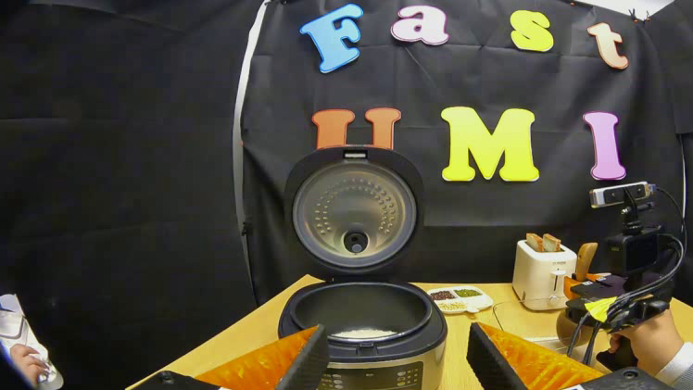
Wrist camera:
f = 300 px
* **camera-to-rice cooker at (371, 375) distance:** 10.6 inches
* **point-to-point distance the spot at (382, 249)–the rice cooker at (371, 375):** 9.8 inches
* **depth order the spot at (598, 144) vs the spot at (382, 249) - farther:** the spot at (598, 144)
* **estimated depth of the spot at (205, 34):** 32.3 inches
